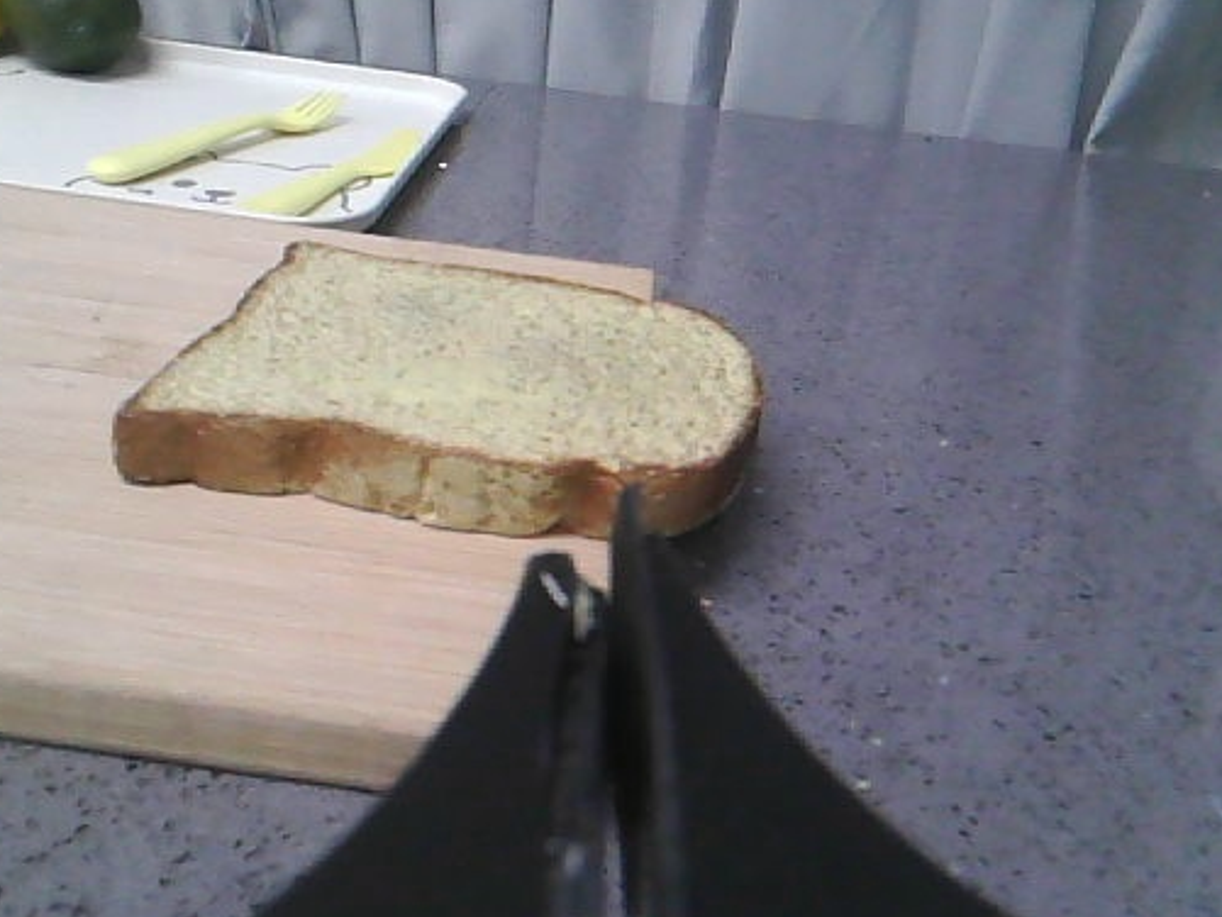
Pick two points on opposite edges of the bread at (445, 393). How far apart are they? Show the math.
True size ≈ 14.1 cm
Edge pixels: (179, 355), (756, 439)
Apparent size = √((756 − 179)² + (439 − 355)²) = 583 px
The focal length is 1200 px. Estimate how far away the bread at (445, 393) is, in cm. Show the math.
Distance = focal length × true size ÷ apparent size = 1200 × 14.1 ÷ 583 = 29.0 cm
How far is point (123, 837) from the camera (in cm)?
20.3
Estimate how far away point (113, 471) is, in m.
0.28
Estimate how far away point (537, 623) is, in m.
0.10
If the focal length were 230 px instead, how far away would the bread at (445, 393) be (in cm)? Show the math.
Distance = focal length × true size ÷ apparent size = 230 × 14.1 ÷ 583 = 5.6 cm
